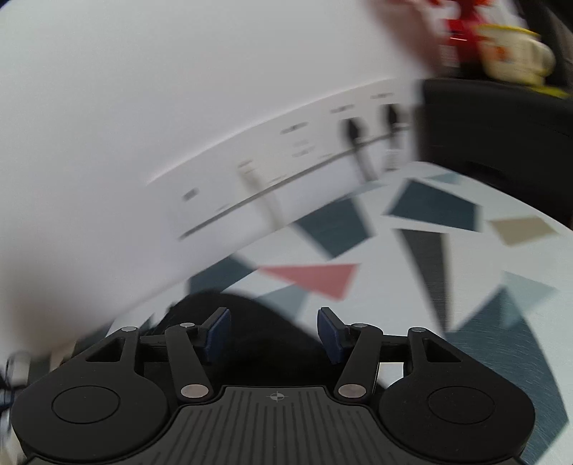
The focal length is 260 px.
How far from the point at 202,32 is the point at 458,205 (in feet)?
1.343

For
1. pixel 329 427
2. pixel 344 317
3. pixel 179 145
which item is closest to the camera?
pixel 329 427

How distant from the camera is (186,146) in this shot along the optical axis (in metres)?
0.325

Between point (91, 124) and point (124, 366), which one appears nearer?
point (124, 366)

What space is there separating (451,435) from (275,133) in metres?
0.366

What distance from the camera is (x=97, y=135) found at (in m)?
0.280

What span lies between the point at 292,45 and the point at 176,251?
1.146ft

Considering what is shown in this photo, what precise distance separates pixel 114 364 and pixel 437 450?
82mm

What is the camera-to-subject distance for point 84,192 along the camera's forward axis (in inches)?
12.06

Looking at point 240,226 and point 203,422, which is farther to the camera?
point 240,226

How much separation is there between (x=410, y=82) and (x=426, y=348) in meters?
0.488

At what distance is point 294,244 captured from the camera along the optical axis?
0.366 metres

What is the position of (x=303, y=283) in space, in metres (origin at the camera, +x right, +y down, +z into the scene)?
(0.036, 0.037, 0.303)

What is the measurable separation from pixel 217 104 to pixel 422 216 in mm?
301

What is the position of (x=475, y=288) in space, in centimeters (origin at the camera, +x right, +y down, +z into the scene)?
(19.0, 3.6, 19.9)

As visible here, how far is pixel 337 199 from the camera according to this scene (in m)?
0.412

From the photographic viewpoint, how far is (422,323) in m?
0.201

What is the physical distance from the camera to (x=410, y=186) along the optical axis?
1.198 feet

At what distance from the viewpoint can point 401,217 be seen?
31.9 centimetres

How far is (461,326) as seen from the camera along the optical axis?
18.1cm

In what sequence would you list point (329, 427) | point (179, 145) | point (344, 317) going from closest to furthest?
point (329, 427) → point (344, 317) → point (179, 145)

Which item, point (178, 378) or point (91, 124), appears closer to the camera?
point (178, 378)

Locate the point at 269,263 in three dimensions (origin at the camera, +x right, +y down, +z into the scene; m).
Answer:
(-0.003, 0.018, 0.354)
